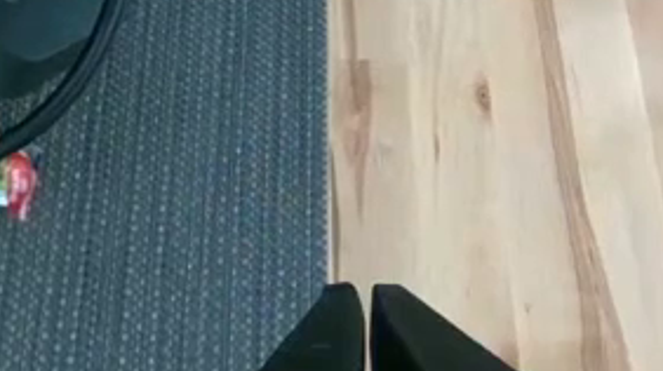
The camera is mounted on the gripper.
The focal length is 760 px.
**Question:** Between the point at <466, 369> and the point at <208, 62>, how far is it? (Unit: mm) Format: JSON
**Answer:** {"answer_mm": 345}

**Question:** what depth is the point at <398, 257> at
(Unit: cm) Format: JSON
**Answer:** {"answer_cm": 37.7}

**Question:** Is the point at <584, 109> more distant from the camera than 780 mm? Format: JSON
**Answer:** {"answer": false}

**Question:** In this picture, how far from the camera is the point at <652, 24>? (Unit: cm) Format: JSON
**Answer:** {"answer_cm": 44.7}

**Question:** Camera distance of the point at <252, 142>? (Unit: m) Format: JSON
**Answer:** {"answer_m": 0.390}

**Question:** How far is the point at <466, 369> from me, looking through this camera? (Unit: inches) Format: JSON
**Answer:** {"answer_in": 3.1}

